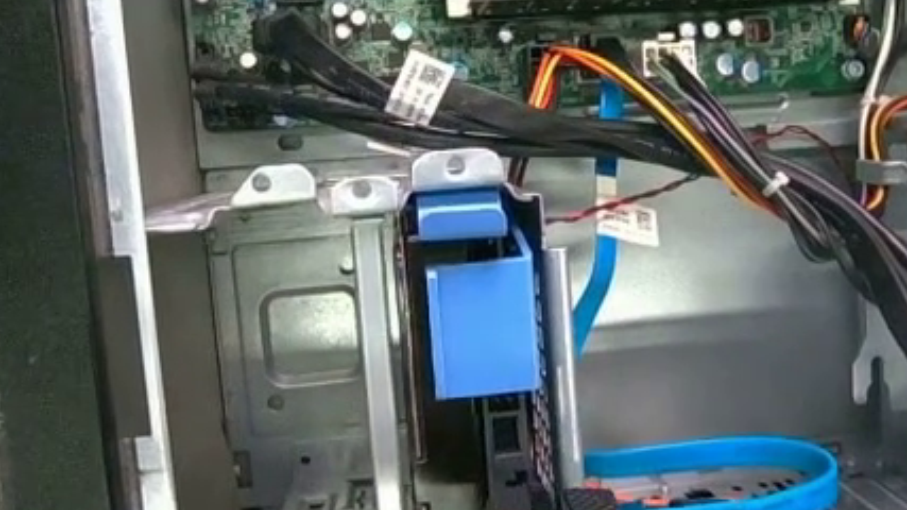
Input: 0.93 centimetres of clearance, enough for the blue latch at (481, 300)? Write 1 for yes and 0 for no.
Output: 0
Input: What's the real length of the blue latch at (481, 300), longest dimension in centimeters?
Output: 3.9 centimetres.
